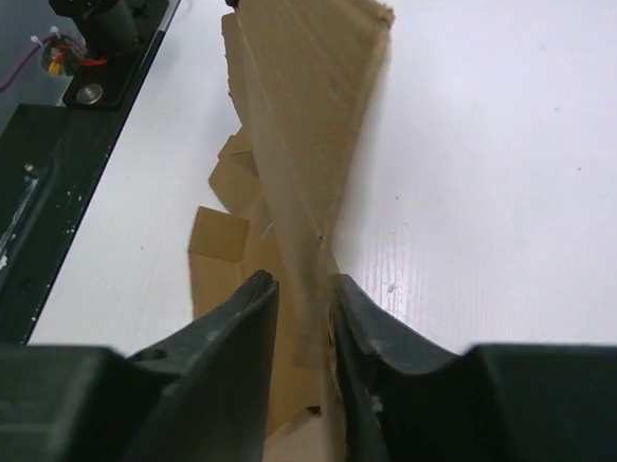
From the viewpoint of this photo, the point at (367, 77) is 8.6 centimeters away.
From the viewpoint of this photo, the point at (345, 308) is 10.6 centimeters away.
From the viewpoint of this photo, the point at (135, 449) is 4.2 centimeters away.
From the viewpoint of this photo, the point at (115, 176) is 42.5 centimeters away.
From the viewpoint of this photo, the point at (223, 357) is 7.5 centimeters away.
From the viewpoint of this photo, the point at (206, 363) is 6.9 centimeters away.
